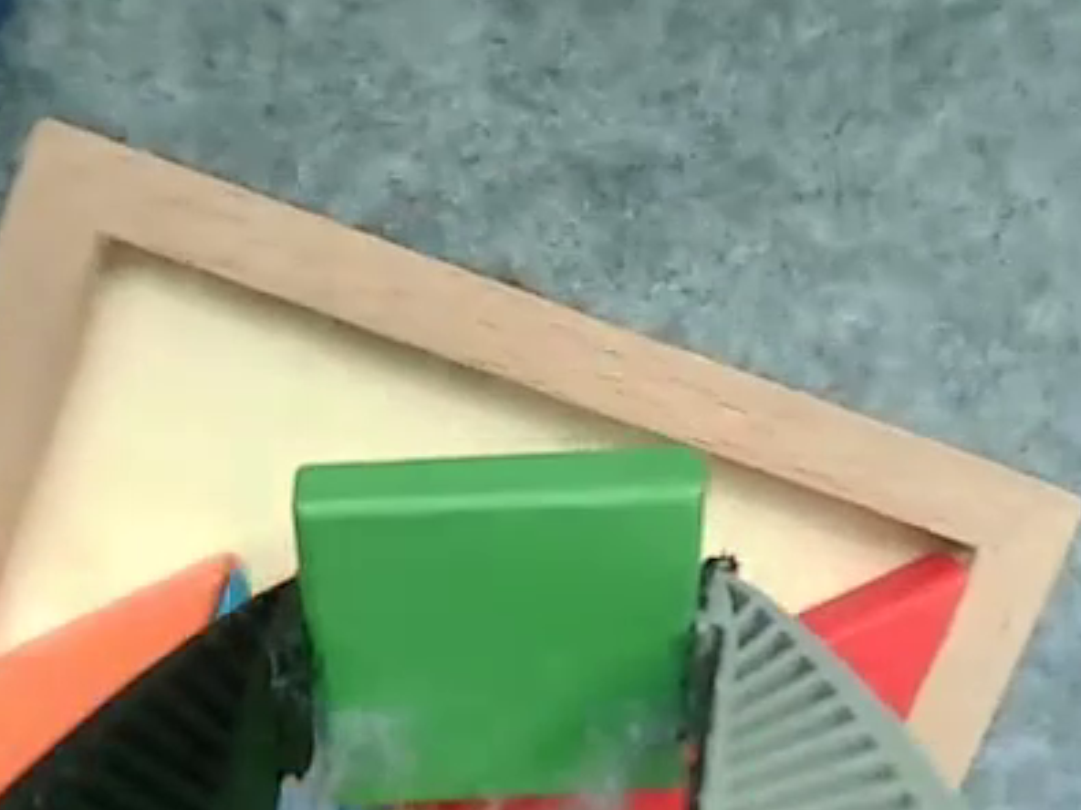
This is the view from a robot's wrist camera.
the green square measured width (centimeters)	3.6
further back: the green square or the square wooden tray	square wooden tray
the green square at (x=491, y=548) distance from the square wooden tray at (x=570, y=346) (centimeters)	3.0
